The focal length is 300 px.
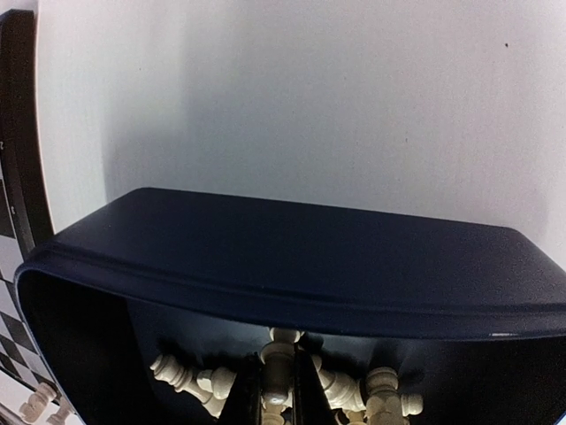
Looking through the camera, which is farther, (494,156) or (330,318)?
(494,156)

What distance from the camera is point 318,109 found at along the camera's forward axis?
93 millimetres

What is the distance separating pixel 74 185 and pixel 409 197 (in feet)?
0.453

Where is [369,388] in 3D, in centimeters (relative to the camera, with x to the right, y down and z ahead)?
(4.3, 8.1, 12.0)

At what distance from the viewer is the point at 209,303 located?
0.176ft

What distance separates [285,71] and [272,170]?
0.033m

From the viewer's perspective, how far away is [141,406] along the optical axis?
141 mm

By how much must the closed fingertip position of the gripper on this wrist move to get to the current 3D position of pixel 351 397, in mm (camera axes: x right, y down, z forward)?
(34, 31, 24)

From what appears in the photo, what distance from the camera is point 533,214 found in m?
0.093

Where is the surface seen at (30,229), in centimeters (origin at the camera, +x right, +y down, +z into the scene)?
(-11.8, 0.8, 11.3)

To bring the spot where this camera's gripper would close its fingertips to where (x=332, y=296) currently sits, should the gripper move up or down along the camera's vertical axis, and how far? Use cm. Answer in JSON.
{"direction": "up", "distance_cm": 3.6}

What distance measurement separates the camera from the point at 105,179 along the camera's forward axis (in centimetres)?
11.2

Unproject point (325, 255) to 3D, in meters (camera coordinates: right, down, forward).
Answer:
(0.011, 0.010, 0.071)

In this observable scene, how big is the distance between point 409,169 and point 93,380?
15.0 centimetres

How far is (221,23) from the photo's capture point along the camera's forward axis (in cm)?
8.6

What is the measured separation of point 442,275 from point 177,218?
0.237 feet

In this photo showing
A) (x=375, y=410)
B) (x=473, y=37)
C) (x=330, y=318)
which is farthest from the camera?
(x=375, y=410)

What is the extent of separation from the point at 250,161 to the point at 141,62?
2.19 inches

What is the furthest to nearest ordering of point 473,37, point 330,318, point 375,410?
point 375,410 > point 473,37 > point 330,318

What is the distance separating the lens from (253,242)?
0.246ft

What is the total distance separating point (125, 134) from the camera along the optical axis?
0.342ft

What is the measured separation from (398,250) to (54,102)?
145 millimetres

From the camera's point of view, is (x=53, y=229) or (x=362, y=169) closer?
(x=362, y=169)

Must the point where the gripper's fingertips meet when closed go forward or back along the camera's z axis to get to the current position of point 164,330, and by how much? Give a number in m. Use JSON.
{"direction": "forward", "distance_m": 0.042}

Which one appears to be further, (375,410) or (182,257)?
(375,410)

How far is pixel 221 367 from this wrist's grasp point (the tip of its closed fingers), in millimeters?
53

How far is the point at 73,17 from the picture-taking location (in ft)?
0.291
